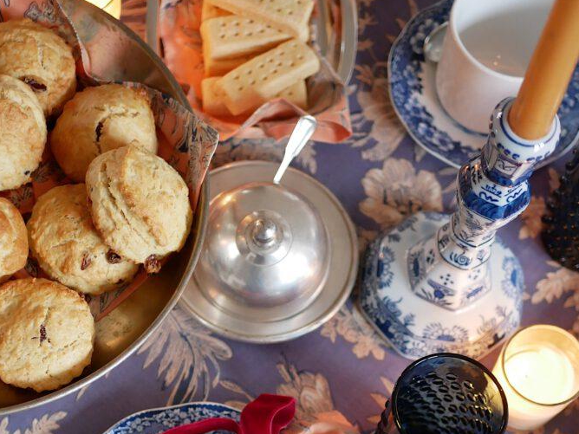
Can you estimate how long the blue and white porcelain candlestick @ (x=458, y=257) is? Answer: about 0.191 meters
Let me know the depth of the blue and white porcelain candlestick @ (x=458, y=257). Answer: about 0.754 meters
